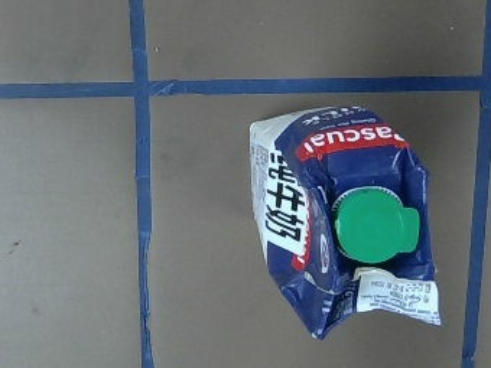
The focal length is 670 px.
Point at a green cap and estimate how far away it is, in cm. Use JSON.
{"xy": [376, 230], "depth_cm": 28.2}
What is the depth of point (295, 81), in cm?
45.7
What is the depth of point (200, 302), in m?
0.491
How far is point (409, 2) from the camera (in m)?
0.446
